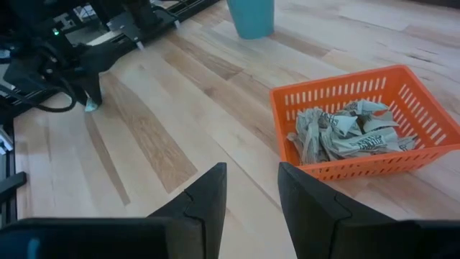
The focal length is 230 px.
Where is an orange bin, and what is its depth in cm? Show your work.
Location: (390, 85)
Endpoints: (357, 73), (376, 174)
Size in pixels = √((376 - 357)² + (174 - 73)²) = 103 px
True size ≈ 11.4 cm
Distance = focal length × true size / size in pixels = 230 × 11.4 / 103 = 25.5 cm
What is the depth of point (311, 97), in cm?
28.6
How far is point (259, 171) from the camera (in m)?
0.282
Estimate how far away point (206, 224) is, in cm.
6.1
